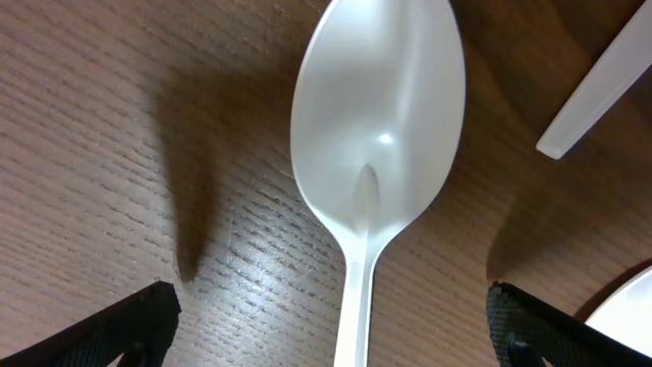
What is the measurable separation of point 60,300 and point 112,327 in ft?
0.18

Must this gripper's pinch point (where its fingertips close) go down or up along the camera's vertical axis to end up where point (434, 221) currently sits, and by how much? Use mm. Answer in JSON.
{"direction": "up", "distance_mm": 23}

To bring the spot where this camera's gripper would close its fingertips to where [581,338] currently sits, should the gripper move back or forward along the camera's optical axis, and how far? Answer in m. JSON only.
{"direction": "back", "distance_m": 0.034}

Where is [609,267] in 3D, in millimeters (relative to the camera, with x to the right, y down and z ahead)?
(88, 26, 103)

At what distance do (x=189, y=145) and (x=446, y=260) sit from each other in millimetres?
81

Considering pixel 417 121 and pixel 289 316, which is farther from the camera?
pixel 289 316

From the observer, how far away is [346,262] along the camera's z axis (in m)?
0.10

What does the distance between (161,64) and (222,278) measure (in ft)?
0.21

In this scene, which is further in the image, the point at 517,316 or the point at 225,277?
the point at 225,277

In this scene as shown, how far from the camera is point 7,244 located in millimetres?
97

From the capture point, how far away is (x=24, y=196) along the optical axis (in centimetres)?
9.1

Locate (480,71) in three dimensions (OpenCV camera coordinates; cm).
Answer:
(3.7, -2.7, 7.9)

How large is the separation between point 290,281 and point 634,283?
109 millimetres

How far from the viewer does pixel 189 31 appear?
0.07m

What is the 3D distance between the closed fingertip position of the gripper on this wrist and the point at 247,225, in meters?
0.03

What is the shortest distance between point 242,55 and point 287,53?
1.1 cm

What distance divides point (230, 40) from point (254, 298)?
0.249 ft

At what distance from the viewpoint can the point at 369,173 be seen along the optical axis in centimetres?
8.6

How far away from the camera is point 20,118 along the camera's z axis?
0.08 meters

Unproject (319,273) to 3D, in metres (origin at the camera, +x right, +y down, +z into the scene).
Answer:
(-0.003, 0.028, 0.102)

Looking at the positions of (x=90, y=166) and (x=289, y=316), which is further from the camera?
(x=289, y=316)

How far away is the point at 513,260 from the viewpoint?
10.1 centimetres

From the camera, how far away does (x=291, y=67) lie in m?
0.08

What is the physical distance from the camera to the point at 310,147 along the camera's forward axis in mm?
82

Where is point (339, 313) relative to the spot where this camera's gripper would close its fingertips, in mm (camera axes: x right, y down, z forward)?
(5, 9, 13)
